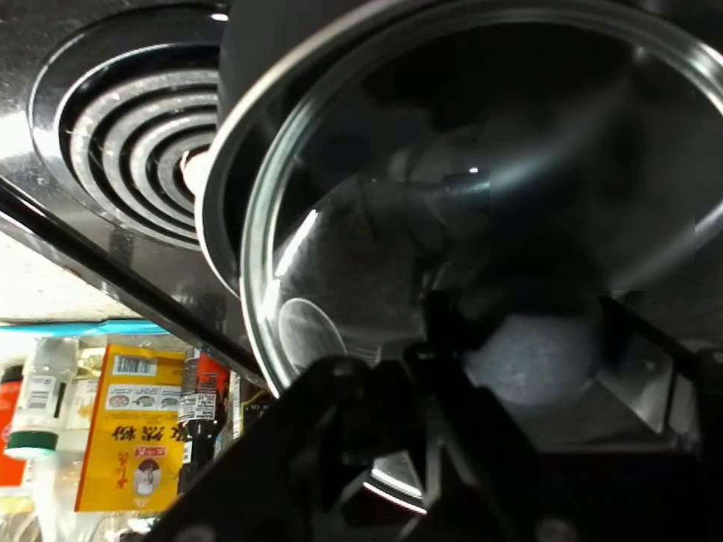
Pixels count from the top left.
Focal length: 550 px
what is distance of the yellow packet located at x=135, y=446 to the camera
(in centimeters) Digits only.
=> 57.4
